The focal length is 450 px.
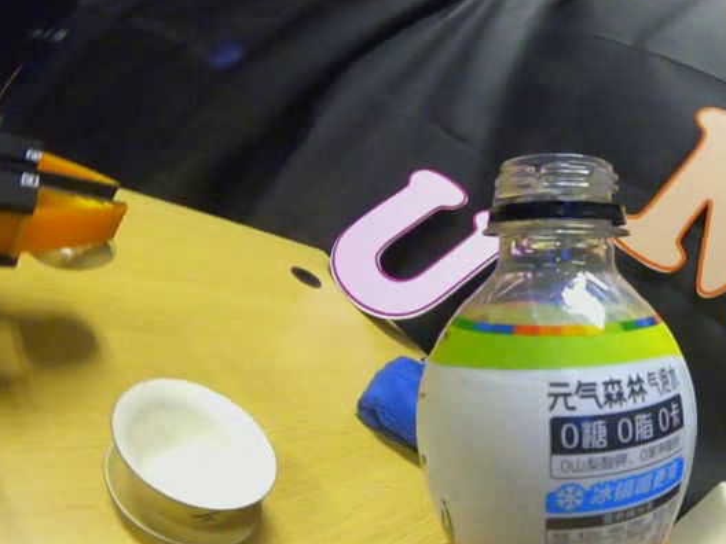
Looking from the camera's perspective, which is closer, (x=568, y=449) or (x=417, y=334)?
(x=568, y=449)

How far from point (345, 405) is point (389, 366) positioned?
103 millimetres

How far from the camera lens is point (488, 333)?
8.2 cm

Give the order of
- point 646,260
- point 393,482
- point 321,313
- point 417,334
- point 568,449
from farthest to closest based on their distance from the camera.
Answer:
point 417,334
point 321,313
point 646,260
point 393,482
point 568,449

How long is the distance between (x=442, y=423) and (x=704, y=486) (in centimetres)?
68.0

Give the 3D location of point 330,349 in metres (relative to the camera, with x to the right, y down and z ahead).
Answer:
(-0.047, 0.116, 0.604)

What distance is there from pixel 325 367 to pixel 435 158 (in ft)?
1.979

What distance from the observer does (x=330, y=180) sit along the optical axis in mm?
1010

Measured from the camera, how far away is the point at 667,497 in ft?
0.201

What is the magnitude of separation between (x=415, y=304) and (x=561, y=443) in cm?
71.0

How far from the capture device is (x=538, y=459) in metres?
0.066

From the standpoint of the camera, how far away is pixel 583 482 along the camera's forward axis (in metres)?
0.062

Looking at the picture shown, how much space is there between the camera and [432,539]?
311 millimetres

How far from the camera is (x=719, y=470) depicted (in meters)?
0.427

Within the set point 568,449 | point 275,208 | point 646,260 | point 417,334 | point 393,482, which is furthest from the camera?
point 275,208

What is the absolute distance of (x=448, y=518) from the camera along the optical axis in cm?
8.2

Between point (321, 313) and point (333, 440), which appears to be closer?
point (333, 440)

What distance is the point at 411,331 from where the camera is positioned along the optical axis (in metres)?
0.825

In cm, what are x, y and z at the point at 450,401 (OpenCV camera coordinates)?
(1.6, 2.8, 8.1)

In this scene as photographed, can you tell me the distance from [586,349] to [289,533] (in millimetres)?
272

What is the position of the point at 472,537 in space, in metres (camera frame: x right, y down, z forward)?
(0.018, 0.064, 0.076)

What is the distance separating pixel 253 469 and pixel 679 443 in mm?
228

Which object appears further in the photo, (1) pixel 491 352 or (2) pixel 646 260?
(2) pixel 646 260
